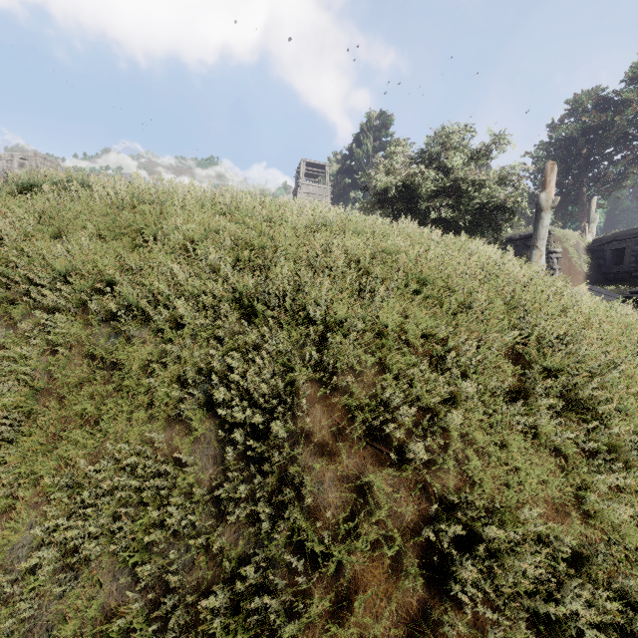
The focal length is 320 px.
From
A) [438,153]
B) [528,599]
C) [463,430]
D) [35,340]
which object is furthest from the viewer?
[438,153]

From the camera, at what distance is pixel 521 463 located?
1.67m

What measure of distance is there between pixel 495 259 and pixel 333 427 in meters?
2.01

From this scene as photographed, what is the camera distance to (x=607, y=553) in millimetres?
1375

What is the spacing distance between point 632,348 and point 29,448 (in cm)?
345

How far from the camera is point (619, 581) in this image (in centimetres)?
136

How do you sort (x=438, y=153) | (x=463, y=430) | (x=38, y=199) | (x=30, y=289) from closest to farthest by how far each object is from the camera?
(x=463, y=430) → (x=30, y=289) → (x=38, y=199) → (x=438, y=153)

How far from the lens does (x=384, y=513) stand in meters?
1.57

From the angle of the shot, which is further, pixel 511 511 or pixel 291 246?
pixel 291 246

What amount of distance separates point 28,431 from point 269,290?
1.58m

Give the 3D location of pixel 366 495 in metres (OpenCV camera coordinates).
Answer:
(0.24, 0.89, 1.61)

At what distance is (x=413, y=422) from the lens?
1.79 meters

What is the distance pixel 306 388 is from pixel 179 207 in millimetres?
2178

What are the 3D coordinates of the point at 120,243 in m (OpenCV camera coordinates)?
(-1.47, -0.55, 2.35)

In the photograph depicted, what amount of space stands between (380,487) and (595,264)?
17878mm

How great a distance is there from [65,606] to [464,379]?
88.4 inches

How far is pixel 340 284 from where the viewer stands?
2146mm

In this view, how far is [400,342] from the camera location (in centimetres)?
192

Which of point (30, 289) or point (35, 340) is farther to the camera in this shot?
point (30, 289)

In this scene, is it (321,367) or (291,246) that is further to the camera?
(291,246)

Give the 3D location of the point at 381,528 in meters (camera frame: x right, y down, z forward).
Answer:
(0.30, 1.01, 1.54)

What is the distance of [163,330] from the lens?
2.10 meters

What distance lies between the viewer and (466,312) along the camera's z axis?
1.98 m
